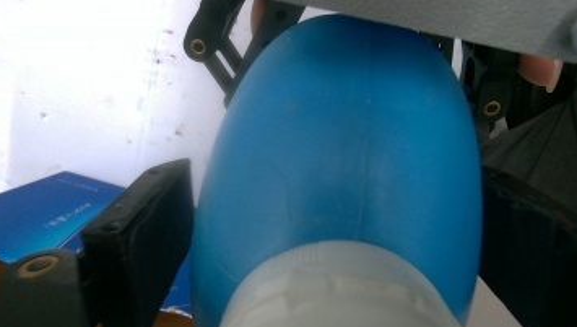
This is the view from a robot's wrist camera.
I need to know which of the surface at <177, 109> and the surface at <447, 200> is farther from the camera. I think the surface at <177, 109>.
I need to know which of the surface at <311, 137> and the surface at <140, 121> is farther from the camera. I think the surface at <140, 121>.
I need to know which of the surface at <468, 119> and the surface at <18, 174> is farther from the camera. I think the surface at <18, 174>.
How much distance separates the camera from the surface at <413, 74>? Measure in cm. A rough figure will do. 8 centimeters.
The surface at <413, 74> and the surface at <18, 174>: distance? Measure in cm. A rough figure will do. Looks like 48 centimeters.
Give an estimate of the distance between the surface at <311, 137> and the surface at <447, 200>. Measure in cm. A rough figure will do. Just about 3 centimeters.
